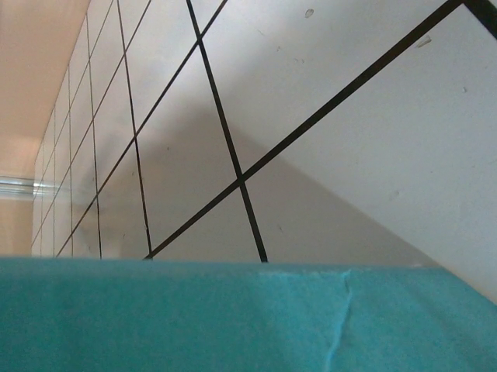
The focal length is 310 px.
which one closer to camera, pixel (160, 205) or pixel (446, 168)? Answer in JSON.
{"estimate": "pixel (446, 168)"}
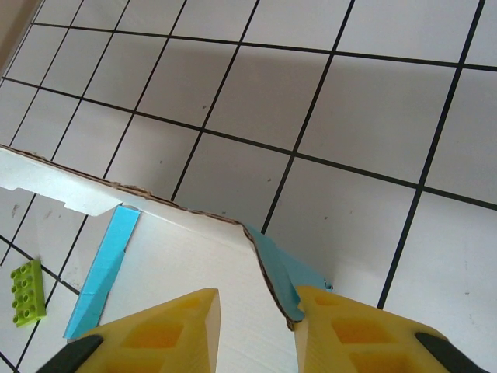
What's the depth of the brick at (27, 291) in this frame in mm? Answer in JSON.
{"estimate_mm": 327}
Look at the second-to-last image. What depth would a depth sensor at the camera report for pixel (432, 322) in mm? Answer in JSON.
{"estimate_mm": 67}
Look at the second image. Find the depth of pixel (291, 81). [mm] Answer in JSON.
{"estimate_mm": 282}
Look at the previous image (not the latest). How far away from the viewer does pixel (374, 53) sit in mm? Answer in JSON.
{"estimate_mm": 99}
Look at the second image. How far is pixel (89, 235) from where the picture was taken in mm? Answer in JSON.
{"estimate_mm": 327}
